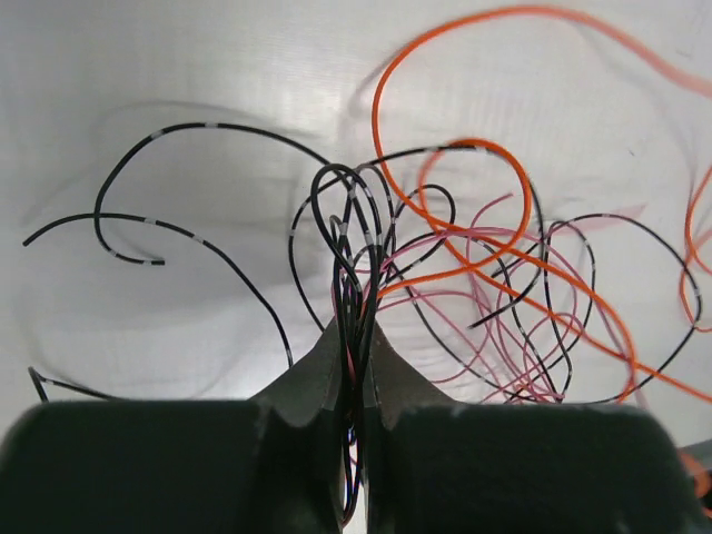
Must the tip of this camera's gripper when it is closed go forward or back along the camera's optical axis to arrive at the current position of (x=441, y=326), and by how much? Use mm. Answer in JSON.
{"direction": "forward", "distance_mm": 52}

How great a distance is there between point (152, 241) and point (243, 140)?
0.045m

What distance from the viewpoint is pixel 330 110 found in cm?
14.5

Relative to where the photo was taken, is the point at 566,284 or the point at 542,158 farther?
the point at 566,284

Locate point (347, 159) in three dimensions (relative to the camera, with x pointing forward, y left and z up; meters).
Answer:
(0.154, -0.001, 0.042)

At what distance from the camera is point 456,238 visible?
7.23 inches

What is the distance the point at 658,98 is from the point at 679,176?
0.048 m

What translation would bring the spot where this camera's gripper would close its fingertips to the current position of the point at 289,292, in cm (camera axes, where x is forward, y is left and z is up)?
(1.9, 2.0, 1.1)

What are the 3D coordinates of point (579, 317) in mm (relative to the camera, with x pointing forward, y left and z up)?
(232, -128, -22)

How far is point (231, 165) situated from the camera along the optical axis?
14.2 centimetres

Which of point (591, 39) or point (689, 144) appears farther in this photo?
point (689, 144)

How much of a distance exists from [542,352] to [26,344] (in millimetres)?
234

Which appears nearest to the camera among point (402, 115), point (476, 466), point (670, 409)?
point (476, 466)

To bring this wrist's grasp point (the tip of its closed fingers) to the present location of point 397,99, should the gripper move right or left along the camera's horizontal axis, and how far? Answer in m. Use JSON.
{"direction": "right", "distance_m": 0.020}

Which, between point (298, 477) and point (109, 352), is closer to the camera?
point (298, 477)

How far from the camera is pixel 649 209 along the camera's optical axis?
0.215m

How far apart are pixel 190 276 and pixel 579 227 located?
177 millimetres

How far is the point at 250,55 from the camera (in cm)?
13.1

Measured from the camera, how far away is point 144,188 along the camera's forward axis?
137 millimetres

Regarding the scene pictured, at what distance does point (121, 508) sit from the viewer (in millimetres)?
28

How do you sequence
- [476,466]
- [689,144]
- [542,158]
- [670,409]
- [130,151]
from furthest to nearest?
[670,409] → [689,144] → [542,158] → [130,151] → [476,466]

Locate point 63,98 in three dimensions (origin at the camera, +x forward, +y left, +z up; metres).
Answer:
(0.121, 0.079, 0.050)

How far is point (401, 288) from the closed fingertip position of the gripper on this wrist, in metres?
0.045

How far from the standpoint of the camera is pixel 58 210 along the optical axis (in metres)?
0.132

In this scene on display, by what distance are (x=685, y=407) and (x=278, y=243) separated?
34.5 cm

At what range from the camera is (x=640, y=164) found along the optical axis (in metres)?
0.200

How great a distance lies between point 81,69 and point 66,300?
0.073m
